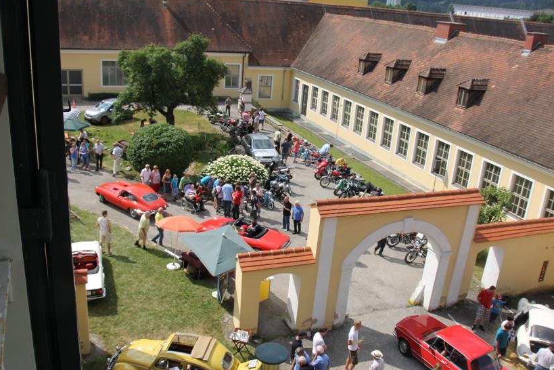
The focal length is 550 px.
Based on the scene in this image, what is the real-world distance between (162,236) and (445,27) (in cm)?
2027

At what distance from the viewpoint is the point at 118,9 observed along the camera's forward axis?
119 ft

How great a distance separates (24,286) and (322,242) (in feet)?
38.4

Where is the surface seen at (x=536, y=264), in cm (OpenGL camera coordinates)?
(846, -259, -1778)

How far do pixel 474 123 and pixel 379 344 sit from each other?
514 inches

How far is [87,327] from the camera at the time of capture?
12.7 meters

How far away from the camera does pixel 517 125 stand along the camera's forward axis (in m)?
22.6

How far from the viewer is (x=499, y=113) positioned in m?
23.7

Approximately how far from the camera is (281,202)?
76.9ft

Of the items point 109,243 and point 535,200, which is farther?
point 535,200

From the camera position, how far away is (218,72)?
28.6 metres

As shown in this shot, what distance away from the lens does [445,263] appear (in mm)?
16198

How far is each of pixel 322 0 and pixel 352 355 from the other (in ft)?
207

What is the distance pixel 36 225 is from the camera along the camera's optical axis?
2.86 m

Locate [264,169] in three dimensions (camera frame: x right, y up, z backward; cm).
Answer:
(-55, 67, -2336)

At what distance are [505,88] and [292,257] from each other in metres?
15.7

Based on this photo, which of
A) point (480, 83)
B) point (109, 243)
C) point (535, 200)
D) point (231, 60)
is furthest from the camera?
point (231, 60)

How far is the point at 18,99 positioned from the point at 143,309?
1306cm

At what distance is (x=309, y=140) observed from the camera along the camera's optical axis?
32.4 metres

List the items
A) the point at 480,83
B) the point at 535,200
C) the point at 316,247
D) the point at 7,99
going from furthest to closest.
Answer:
the point at 480,83 > the point at 535,200 > the point at 316,247 > the point at 7,99

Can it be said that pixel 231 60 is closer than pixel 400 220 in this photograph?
No

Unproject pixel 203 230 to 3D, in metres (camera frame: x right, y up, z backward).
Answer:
(-2.40, -1.46, -17.80)

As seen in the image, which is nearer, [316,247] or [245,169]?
[316,247]
